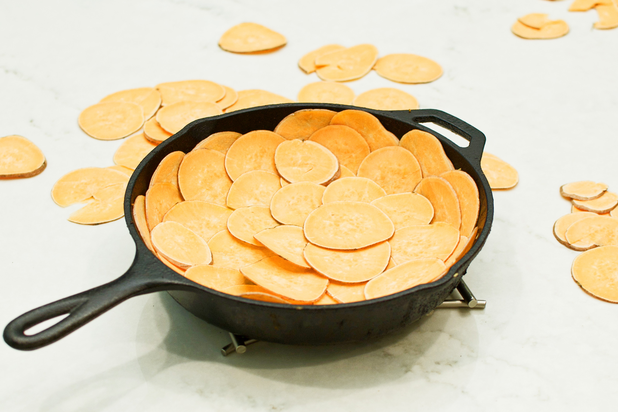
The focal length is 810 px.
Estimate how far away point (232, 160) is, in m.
0.704
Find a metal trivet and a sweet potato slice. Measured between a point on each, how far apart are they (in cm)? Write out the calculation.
Metal trivet: at (447, 303), depth ≈ 64.6 cm
Sweet potato slice: at (348, 226), depth ≈ 64.7 cm
Difference across the image ≈ 10.0 cm
Depth difference = 64.7 - 64.6 = 0.1 cm
Straight-line distance = √(difference across the image² + depth difference²) = √(10.0² + 0.1²) = 10.0 cm
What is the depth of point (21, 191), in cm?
76.4
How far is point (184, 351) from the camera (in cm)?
61.7
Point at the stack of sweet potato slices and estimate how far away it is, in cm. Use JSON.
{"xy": [311, 210], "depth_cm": 68.4}
